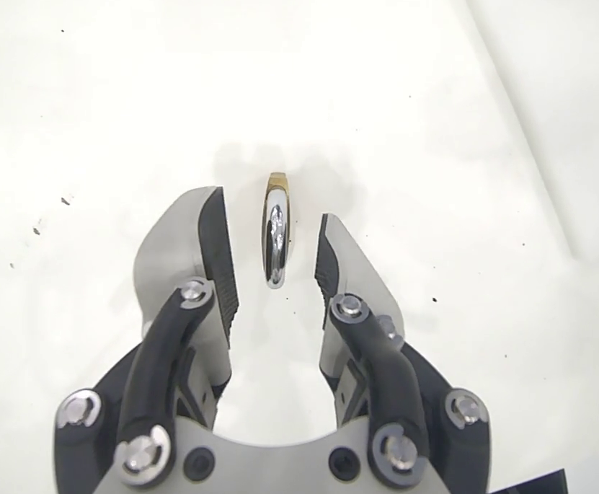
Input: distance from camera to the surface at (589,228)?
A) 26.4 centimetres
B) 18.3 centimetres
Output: B) 18.3 centimetres
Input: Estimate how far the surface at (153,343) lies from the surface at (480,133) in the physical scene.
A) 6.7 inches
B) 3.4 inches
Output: A) 6.7 inches
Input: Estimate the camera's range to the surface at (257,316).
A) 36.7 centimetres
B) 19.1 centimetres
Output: B) 19.1 centimetres
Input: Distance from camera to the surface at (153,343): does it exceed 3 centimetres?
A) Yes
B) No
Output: A) Yes
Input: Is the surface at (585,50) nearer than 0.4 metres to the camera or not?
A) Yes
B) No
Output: A) Yes
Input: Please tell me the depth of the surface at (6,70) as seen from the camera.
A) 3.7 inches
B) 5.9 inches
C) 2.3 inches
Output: B) 5.9 inches
